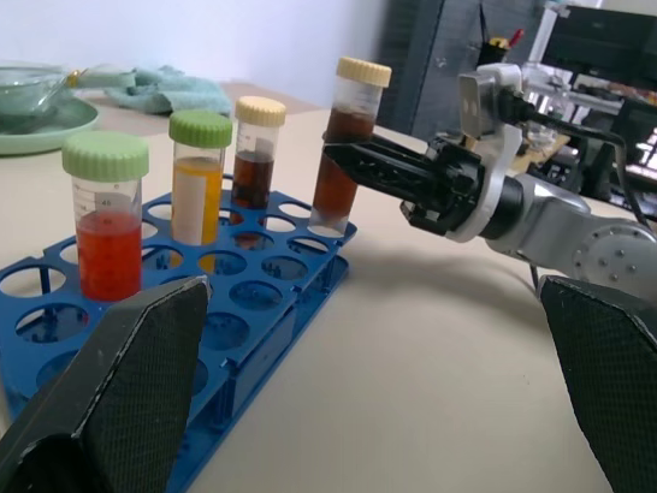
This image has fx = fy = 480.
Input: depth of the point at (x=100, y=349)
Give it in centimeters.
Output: 6.7cm
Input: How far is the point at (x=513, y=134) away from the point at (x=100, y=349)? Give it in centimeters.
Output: 30.6cm
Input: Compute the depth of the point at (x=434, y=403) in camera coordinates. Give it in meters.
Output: 0.255m
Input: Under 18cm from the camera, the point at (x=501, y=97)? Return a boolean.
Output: false
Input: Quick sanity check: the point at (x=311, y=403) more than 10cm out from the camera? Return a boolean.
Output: true
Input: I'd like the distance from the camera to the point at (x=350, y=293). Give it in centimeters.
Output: 33.9cm
